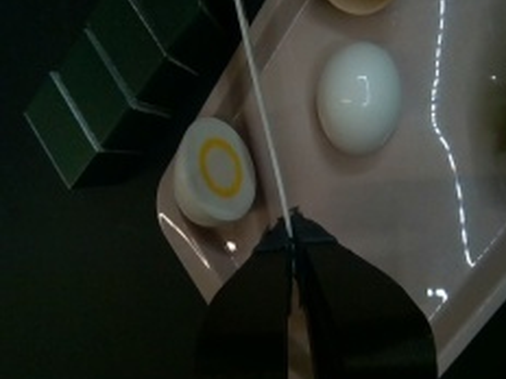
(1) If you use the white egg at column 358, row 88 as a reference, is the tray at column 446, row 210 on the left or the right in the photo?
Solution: right
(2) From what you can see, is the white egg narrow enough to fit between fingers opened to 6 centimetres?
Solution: Yep.
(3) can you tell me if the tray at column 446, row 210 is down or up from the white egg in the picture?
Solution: down
